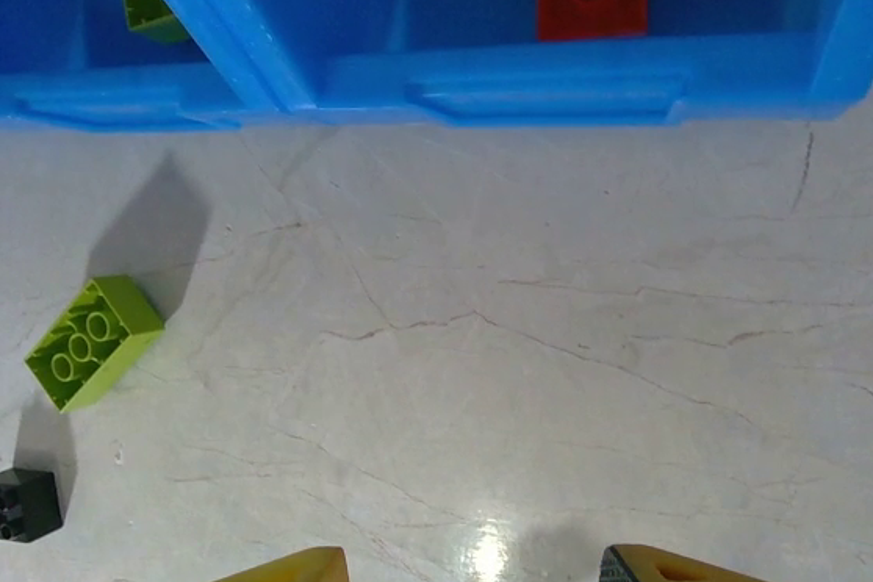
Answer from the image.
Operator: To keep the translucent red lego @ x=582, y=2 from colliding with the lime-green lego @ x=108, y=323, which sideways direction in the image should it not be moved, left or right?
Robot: left
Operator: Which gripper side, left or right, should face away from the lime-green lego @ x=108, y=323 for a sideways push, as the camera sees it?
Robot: right
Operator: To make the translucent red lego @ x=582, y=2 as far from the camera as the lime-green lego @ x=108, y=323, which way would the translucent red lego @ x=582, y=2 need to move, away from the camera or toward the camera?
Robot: away from the camera
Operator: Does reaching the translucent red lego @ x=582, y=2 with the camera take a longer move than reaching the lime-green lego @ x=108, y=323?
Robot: no
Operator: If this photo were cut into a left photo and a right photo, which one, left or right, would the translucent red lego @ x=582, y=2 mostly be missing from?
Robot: left
